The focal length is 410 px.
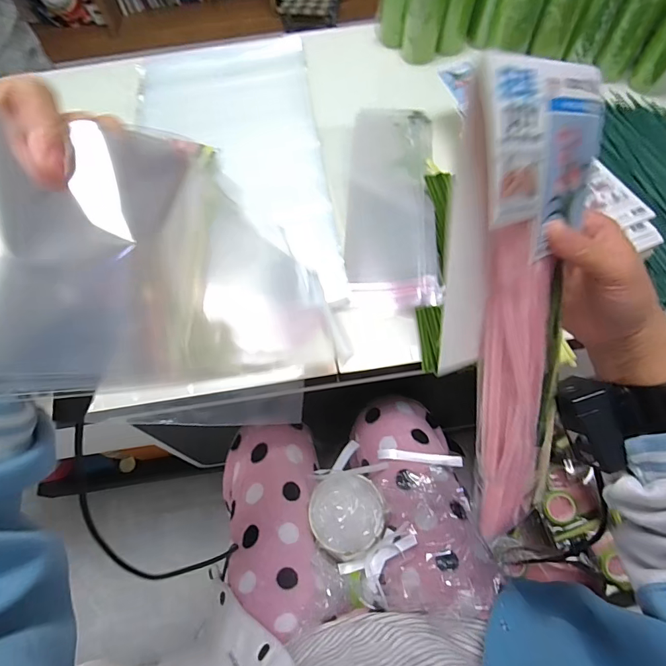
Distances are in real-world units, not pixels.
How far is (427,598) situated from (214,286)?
448mm

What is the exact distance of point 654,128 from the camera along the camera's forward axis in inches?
26.77

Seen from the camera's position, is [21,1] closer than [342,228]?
No

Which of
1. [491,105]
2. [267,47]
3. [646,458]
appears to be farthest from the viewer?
[267,47]

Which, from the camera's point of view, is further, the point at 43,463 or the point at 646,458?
the point at 646,458

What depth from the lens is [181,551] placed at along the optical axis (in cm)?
98.9

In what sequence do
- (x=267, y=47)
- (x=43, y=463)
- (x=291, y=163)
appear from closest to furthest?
(x=43, y=463), (x=291, y=163), (x=267, y=47)

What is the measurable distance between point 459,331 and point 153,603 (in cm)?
97.1

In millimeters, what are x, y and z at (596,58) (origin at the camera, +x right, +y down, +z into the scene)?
(461, -481, 739)

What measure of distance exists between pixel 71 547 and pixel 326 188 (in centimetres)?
86.3

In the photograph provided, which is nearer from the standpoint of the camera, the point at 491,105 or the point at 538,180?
the point at 491,105

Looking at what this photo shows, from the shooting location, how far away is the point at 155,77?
2.659 ft

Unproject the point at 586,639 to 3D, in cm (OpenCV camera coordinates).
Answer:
(23.1, 28.1, 37.3)

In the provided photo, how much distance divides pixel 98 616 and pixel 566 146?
43.33 inches

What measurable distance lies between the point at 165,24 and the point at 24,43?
72.0cm

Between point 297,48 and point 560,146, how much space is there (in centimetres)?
77.2

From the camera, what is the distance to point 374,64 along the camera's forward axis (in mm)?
797

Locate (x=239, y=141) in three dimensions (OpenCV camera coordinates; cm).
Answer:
(-15.5, -31.4, 67.8)

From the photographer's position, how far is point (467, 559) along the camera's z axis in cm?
48.5

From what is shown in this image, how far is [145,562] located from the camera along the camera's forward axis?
92.5 centimetres

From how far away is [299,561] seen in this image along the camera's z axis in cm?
50.0

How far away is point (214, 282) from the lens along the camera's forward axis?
1.654 feet

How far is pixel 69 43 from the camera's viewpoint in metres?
1.757
